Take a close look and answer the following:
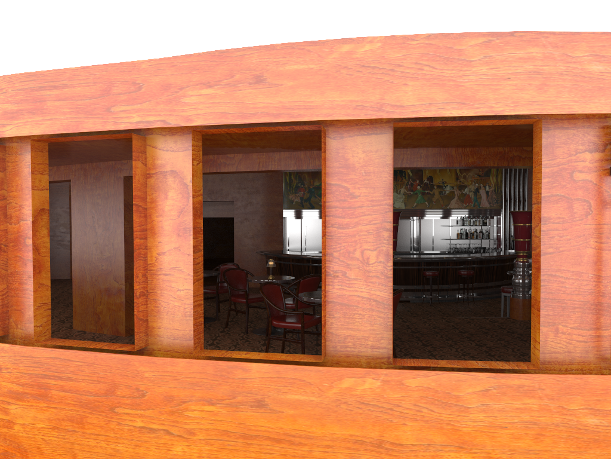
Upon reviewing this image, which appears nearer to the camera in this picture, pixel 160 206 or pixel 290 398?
pixel 290 398

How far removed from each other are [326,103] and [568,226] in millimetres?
1625

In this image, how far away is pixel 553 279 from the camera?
3193mm

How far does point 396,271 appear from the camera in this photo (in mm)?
12310

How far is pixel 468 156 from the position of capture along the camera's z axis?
562 centimetres

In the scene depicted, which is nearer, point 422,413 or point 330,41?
point 422,413

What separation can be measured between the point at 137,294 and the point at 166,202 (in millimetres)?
645

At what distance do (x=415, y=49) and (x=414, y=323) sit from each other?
207 inches

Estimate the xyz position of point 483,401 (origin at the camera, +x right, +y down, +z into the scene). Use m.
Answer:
(1.02, 0.94, 3.04)

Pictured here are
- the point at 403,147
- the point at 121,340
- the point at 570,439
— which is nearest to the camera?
the point at 570,439

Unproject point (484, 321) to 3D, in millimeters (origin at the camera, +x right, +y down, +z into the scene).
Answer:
(2641, 1241, 7792)

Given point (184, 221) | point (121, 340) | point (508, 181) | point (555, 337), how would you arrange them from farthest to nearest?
point (508, 181), point (121, 340), point (184, 221), point (555, 337)

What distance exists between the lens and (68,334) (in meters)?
6.94

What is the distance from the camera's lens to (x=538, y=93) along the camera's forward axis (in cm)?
296

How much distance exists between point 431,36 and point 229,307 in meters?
4.26

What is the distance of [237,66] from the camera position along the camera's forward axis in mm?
3226

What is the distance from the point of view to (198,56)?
328 centimetres

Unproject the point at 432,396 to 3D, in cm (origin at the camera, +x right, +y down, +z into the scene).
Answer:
(74, 93, 308)

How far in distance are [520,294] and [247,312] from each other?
161 inches

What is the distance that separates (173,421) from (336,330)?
3.94ft

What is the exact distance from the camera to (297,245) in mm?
15488

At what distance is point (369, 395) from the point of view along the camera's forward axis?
313cm

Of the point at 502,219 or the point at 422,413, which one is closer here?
the point at 422,413
